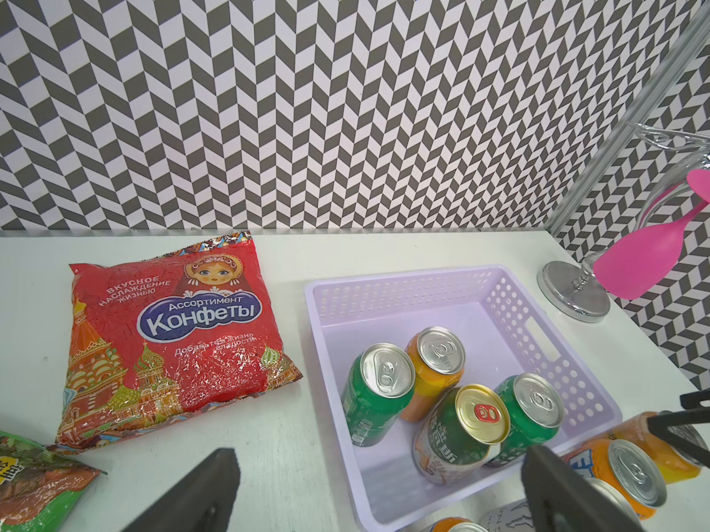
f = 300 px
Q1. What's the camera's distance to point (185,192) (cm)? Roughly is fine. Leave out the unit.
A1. 49

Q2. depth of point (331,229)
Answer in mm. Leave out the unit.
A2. 615

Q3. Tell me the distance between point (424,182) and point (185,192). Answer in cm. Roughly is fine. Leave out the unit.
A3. 43

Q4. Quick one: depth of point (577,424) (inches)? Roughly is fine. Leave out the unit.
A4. 15

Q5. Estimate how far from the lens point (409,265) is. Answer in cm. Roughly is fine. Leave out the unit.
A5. 58

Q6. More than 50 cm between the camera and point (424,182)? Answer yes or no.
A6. Yes

